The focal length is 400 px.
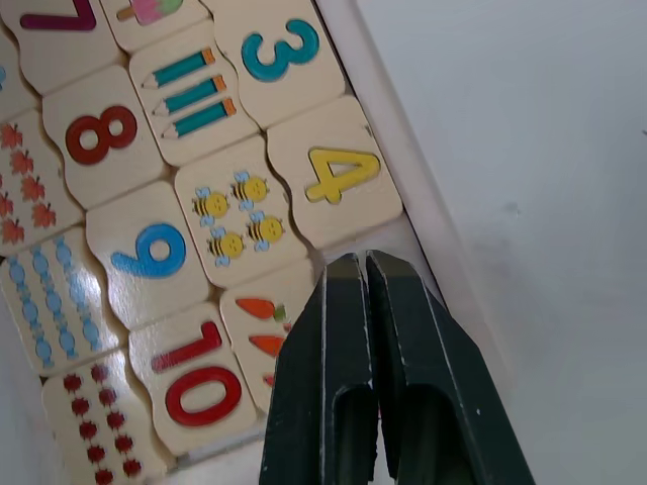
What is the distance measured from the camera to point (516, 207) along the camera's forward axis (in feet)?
0.348

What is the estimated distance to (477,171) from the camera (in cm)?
10.7

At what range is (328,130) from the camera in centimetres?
10.9

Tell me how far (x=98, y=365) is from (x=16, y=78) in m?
0.088

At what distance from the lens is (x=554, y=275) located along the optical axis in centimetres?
10.5

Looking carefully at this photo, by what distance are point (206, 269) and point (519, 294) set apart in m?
0.085

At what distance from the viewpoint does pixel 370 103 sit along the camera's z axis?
0.109 metres

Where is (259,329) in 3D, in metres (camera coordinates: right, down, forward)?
(-0.017, 0.024, 0.109)

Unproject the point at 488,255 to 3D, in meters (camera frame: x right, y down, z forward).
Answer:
(0.044, 0.003, 0.107)

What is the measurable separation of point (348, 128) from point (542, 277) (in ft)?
0.215

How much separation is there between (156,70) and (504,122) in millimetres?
98

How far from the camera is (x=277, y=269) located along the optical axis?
110mm

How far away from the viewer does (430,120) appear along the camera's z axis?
0.108 m

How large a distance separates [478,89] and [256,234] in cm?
7.2

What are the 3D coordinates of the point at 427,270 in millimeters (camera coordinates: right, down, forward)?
(28, 7, 109)

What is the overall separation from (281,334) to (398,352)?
2.03 inches

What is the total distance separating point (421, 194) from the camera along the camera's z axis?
4.24 inches

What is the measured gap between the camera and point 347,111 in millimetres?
109
